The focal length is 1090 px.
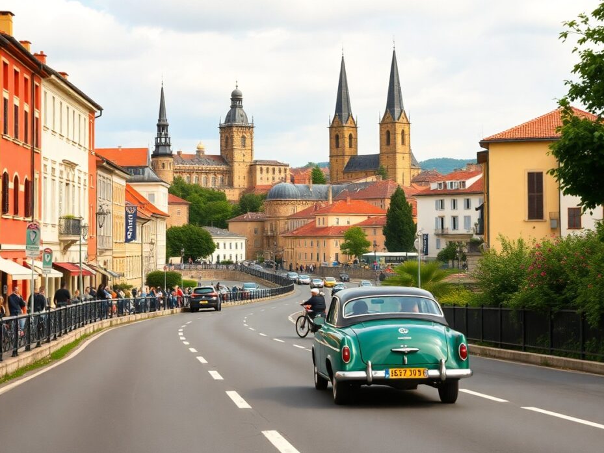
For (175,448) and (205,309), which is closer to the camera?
(175,448)

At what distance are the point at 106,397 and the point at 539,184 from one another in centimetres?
4913

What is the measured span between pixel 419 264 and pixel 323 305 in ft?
24.8

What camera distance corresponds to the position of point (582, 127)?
22.8m

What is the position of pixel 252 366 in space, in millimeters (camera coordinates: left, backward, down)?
(922, -20426, 2620)

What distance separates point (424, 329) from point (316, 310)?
63.2 ft

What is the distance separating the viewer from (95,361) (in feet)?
75.1

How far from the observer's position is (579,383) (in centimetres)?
1701

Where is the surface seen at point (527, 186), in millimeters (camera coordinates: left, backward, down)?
(-12611, -61132, -2253)

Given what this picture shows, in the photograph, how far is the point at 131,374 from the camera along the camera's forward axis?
62.1 feet

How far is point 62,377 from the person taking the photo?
18565 millimetres

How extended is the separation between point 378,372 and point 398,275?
27.1 m

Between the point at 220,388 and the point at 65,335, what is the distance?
15020 mm

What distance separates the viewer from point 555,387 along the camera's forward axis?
16327mm

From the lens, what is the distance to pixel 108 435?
35.3ft

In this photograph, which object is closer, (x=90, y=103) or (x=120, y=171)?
(x=90, y=103)

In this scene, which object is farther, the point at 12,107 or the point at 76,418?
the point at 12,107

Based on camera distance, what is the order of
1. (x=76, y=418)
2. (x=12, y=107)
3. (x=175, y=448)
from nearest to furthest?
(x=175, y=448) → (x=76, y=418) → (x=12, y=107)

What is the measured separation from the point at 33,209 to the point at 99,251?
20553 millimetres

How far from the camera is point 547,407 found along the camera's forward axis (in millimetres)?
13128

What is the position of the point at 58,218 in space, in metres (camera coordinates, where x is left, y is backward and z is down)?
(11.54, -52.02, -0.37)

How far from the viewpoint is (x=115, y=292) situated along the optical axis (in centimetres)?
5761

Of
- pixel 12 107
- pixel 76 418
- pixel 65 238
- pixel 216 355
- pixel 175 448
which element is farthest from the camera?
pixel 65 238
